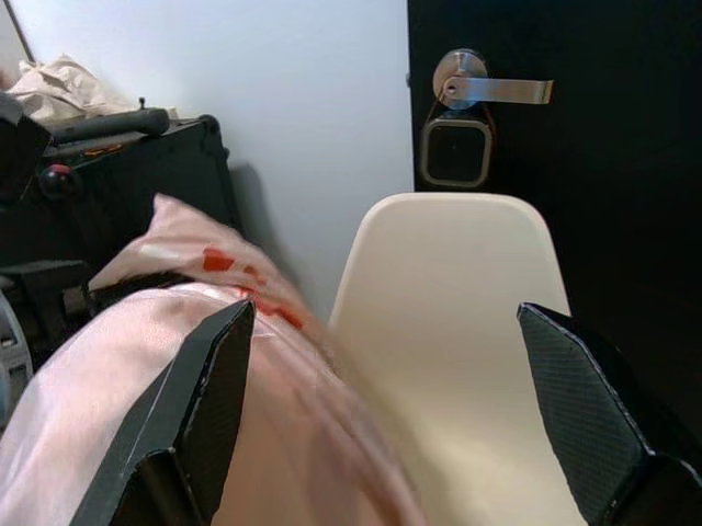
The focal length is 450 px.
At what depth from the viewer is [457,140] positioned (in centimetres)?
50.5

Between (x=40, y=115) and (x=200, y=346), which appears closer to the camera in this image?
(x=200, y=346)

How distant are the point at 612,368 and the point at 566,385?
11 millimetres

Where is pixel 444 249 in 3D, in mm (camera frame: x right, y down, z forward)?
(108, -9, 515)

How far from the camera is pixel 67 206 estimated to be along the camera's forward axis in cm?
50.5

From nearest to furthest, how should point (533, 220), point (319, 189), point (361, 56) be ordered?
point (533, 220) < point (361, 56) < point (319, 189)

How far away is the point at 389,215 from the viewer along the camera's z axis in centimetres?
52.9

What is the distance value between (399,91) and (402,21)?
91 millimetres

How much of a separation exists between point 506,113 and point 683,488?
50.1 centimetres

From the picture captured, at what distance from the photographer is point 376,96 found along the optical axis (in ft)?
2.169

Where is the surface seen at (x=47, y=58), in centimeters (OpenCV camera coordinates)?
(-55.9, -36.6, 81.5)

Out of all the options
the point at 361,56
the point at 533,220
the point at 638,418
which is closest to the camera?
the point at 638,418

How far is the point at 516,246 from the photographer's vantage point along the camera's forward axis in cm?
48.5

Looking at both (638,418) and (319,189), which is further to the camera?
(319,189)

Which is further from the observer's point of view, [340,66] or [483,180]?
[340,66]

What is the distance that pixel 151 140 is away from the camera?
2.084 feet

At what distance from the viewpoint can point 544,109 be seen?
487 millimetres

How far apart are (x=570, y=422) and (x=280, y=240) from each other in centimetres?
82.0

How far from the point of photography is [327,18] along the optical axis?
627 mm

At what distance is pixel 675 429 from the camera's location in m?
0.068

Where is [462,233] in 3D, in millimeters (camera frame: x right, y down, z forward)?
(126, -27, 506)

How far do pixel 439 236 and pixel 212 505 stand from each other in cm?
46.1

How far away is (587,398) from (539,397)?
2.1cm
